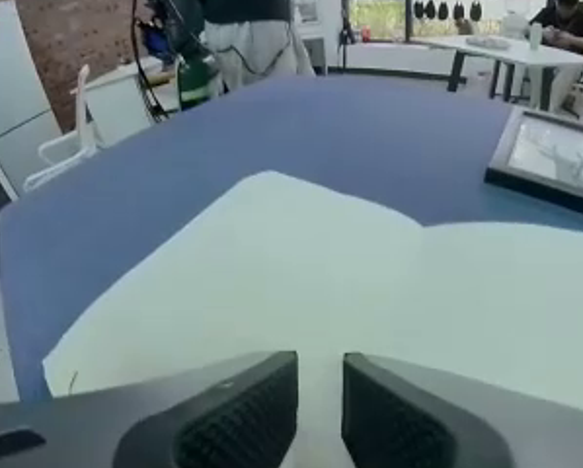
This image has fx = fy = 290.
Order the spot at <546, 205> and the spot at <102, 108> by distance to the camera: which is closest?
spot at <546, 205>

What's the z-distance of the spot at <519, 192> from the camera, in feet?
0.7

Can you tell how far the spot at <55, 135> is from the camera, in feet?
6.7

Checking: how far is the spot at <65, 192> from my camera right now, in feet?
1.2

